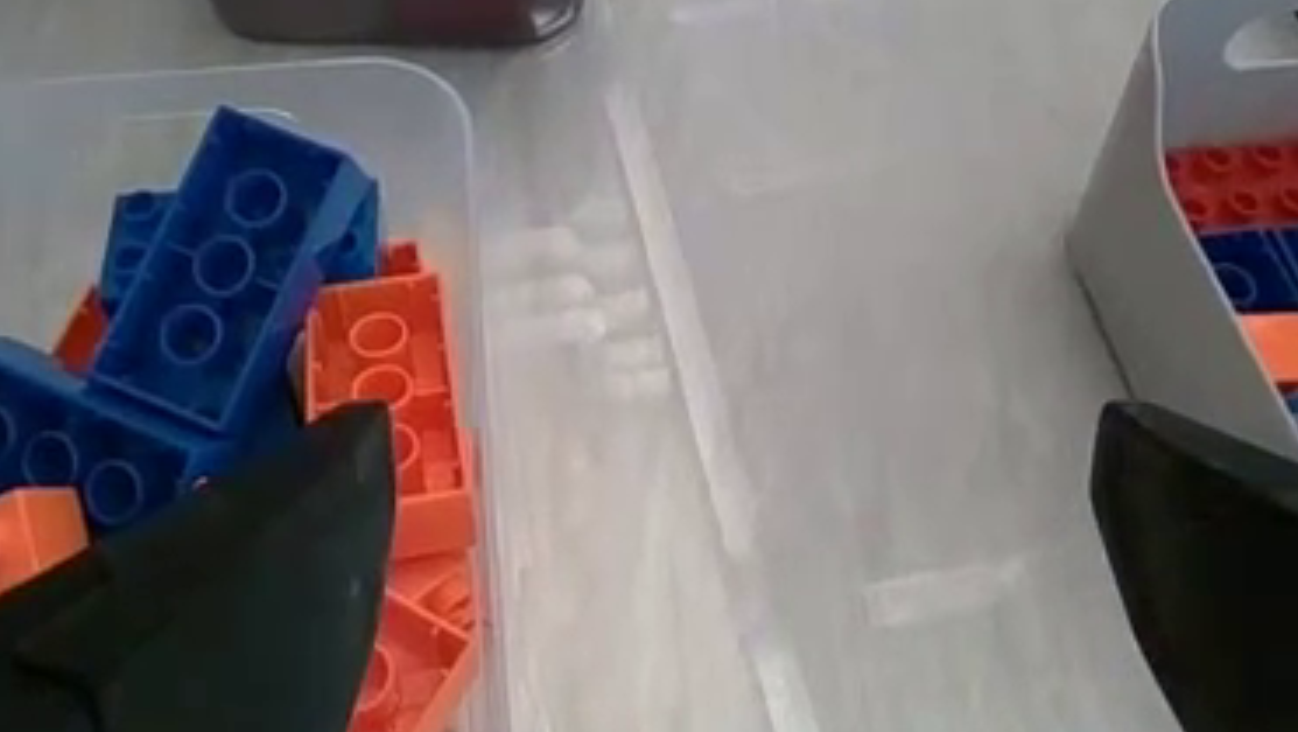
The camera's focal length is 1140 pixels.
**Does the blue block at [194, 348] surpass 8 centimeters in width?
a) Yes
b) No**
b) No

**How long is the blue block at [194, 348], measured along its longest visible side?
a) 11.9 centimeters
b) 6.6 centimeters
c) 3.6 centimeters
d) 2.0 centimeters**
b) 6.6 centimeters

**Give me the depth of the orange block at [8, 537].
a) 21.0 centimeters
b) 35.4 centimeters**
a) 21.0 centimeters

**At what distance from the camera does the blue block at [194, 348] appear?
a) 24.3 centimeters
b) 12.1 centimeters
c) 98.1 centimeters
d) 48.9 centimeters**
a) 24.3 centimeters

